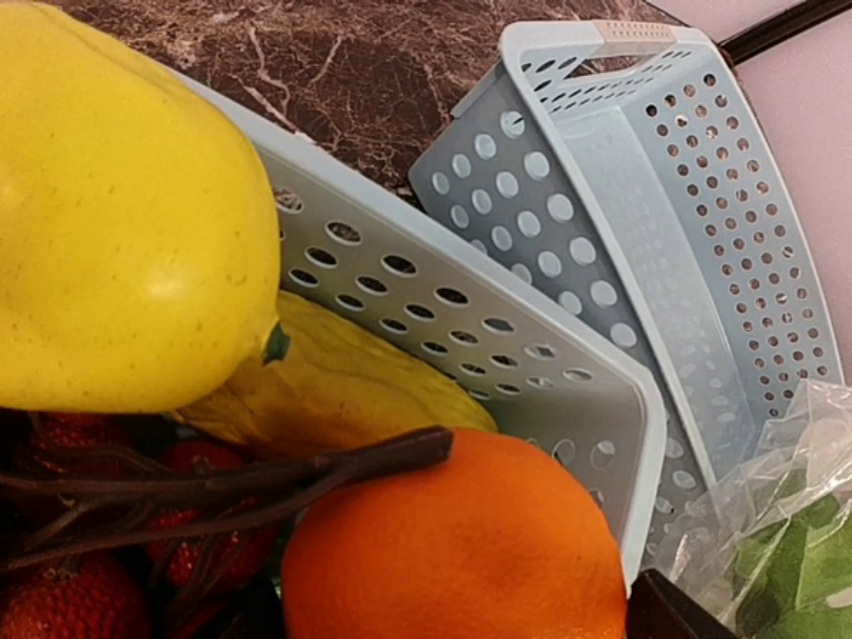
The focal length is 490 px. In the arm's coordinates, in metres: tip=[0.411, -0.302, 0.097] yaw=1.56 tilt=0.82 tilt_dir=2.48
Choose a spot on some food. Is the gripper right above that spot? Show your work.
Food: pixel (468, 571)
Going straight down, the gripper lands at: (456, 605)
Offset right in the picture ≈ -0.012 m, ignoring height (the point only appears right of the landing spot because of the viewpoint)
Offset up in the picture ≈ 0.014 m
Picture right, in the arm's axes = (cos(yaw), sin(yaw)) = (cos(1.56), sin(1.56)) = (0.011, 1.000)
Picture up, in the arm's axes = (-sin(yaw), cos(yaw)) = (-1.000, 0.011)
Move = offset right · picture right + offset up · picture up = -0.012 · (0.011, 1.000) + 0.014 · (-1.000, 0.011) = (-0.014, -0.012) m
Goal = tip + move = (0.411, -0.302) + (-0.014, -0.012) = (0.397, -0.314) m
Distance to move = √((-0.014)² + (-0.012)²) = 0.018 m
Lined up (within 0.02 m)? 0.018 < 0.02, so yes
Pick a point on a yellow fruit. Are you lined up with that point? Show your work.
Yellow fruit: pixel (140, 229)
Going straight down, the gripper lands at: (456, 605)
Offset right in the picture ≈ -0.062 m
Offset up in the picture ≈ 0.055 m
Picture right, in the arm's axes = (cos(yaw), sin(yaw)) = (cos(1.56), sin(1.56)) = (0.011, 1.000)
Picture up, in the arm's axes = (-sin(yaw), cos(yaw)) = (-1.000, 0.011)
Move = offset right · picture right + offset up · picture up = -0.062 · (0.011, 1.000) + 0.055 · (-1.000, 0.011) = (-0.056, -0.061) m
Goal = tip + move = (0.411, -0.302) + (-0.056, -0.061) = (0.355, -0.363) m
Distance to move = √((-0.056)² + (-0.061)²) = 0.083 m
Lined up (within 0.02 m)? 0.083 ≥ 0.02, so no
